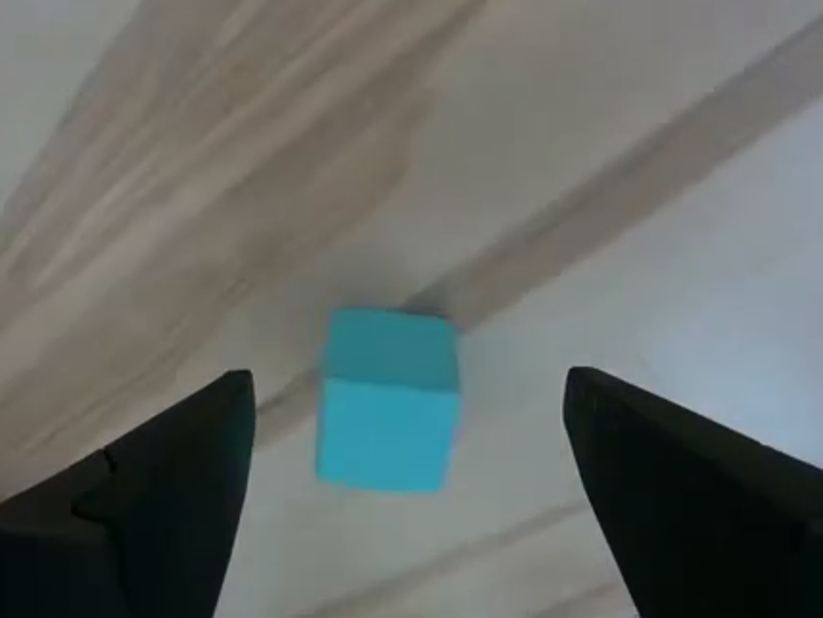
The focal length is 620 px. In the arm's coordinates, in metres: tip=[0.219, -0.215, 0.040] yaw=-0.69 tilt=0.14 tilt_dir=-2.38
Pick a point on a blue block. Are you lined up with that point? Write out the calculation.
Blue block: pixel (388, 400)
Spot straight below the gripper: (396, 276)
Gap right in the picture ≈ -0.003 m
Gap up in the picture ≈ -0.015 m
Picture right, in the arm's axes = (cos(yaw), sin(yaw)) = (cos(-0.69), sin(-0.69)) = (0.771, -0.637)
Picture up, in the arm's axes = (-sin(yaw), cos(yaw)) = (0.637, 0.771)
Move = gap right × picture right + gap up × picture up = -0.003 × (0.771, -0.637) + (-0.015) × (0.637, 0.771) = (-0.012, -0.010) m
Goal = tip + move = (0.219, -0.215) + (-0.012, -0.010) = (0.207, -0.225) m
Distance to move = √((-0.012)² + (-0.010)²) = 0.016 m
Lined up (within 0.02 m)? 0.016 < 0.02, so yes
